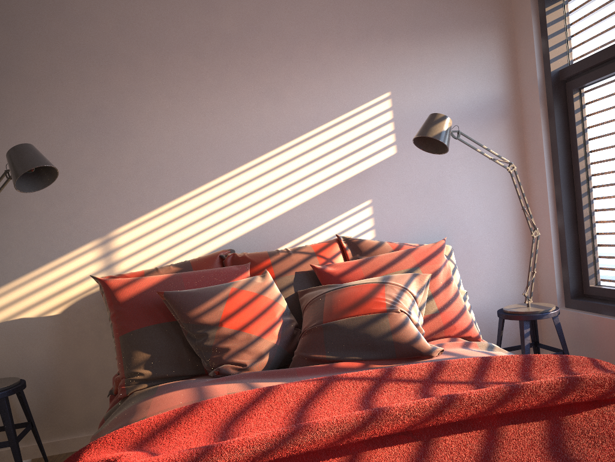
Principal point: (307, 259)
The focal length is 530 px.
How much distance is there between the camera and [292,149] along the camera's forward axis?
125 inches

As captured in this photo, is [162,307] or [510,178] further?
[510,178]

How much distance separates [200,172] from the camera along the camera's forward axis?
121 inches

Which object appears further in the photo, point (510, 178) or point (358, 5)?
point (510, 178)

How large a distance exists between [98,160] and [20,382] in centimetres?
125

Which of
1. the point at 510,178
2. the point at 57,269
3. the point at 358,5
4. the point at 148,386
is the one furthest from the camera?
the point at 510,178

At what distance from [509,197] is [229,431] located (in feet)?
8.80

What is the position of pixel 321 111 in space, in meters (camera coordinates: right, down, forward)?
(0.08, -0.89, 3.20)

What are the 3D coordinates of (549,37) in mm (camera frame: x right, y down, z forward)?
(1453, -1333, 3188)

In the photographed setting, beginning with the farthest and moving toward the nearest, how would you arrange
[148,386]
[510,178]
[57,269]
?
[510,178] > [57,269] > [148,386]

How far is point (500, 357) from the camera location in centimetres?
170

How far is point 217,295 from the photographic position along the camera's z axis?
242 centimetres

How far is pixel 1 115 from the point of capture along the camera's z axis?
2878 mm

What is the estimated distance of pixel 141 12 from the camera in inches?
118

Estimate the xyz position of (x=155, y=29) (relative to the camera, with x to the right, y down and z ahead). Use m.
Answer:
(-0.86, -1.31, 3.01)

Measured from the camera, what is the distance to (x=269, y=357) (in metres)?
2.26

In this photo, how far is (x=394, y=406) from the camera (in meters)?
1.26

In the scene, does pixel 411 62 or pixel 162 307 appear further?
pixel 411 62

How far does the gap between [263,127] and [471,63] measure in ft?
4.58

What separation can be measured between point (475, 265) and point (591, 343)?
2.62 ft

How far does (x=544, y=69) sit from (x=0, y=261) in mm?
3356

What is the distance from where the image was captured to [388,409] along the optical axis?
4.08 ft

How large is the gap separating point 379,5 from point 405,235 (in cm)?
141
